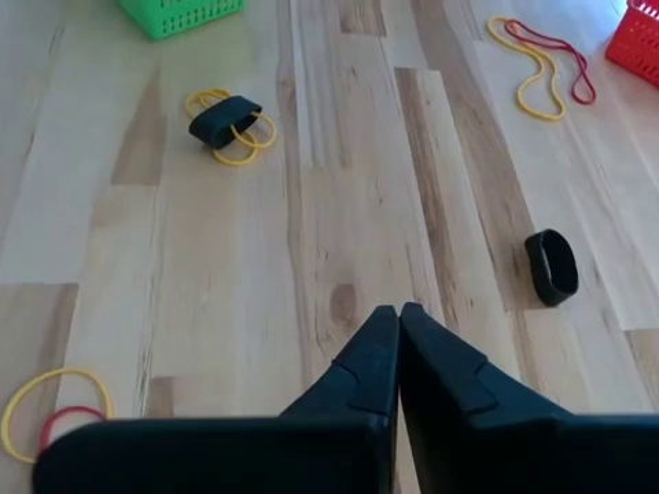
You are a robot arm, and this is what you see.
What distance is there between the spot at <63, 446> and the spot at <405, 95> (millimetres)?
Going straight from the spot at <63, 446> to the spot at <405, 95> covers 380 millimetres.

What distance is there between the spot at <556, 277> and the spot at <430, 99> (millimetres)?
Going straight from the spot at <556, 277> to the spot at <430, 99> covers 183 millimetres.

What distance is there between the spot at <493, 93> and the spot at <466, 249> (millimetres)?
Going straight from the spot at <493, 93> to the spot at <466, 249> covers 171 millimetres.

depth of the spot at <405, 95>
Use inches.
From the lens, the spot at <405, 95> is about 14.8 inches away.

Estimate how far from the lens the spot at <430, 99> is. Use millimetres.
Along the camera's viewing axis, the spot at <430, 99> is 379 millimetres out.

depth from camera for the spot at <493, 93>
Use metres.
The camera is separated from the spot at <493, 93> by 0.394 metres.

